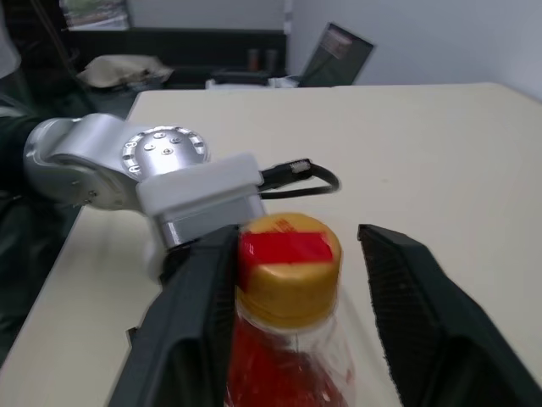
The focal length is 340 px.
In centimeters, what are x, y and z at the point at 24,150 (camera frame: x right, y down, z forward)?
(-17.7, -3.9, 24.1)

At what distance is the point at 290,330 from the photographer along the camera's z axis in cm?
8.9

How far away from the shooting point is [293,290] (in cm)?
8.1

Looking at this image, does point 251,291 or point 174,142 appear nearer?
point 251,291

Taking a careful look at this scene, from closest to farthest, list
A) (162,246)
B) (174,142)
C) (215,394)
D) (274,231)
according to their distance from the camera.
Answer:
(215,394) → (274,231) → (162,246) → (174,142)

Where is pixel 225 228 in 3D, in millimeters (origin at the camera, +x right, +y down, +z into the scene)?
(-12, 7, 96)

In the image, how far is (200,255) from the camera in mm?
76

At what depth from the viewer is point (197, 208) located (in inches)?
5.78

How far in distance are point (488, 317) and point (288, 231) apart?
4.9 cm

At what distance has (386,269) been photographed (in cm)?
8.4

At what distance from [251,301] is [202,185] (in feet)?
0.238

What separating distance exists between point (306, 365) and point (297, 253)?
4.2 centimetres

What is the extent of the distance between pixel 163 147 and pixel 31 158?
0.340ft

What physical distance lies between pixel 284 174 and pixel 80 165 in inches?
5.41

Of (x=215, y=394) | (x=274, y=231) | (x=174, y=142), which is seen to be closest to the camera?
(x=215, y=394)

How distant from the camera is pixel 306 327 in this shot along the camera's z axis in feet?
0.294

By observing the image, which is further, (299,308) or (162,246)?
(162,246)

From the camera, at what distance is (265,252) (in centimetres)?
8.7

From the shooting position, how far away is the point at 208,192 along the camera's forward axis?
5.77 inches

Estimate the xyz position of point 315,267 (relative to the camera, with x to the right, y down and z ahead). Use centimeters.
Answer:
(1.2, 1.6, 8.3)

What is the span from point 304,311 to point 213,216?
0.074 metres

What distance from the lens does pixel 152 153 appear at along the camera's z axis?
211mm

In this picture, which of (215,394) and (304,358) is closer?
(215,394)
